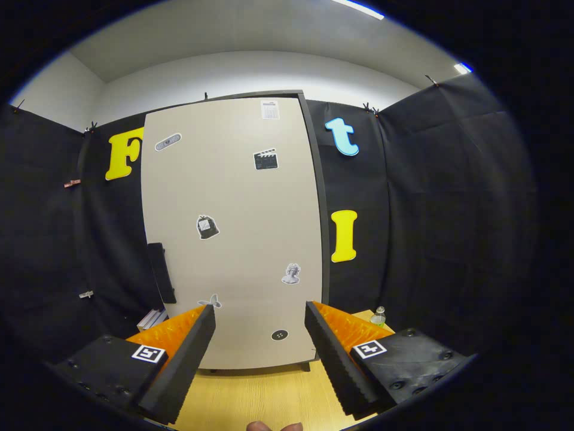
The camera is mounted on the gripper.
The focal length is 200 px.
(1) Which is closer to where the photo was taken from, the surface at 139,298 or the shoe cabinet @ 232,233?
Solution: It looks like the shoe cabinet @ 232,233 is nearer.
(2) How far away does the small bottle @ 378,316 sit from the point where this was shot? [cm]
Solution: Maybe 56.5 centimeters.
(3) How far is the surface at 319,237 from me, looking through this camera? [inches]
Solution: Somewhere near 15.2 inches.
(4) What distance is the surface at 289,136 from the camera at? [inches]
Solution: 14.9 inches or so.
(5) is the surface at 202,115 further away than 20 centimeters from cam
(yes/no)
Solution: Yes
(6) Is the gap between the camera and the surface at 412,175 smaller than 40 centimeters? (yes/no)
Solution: No
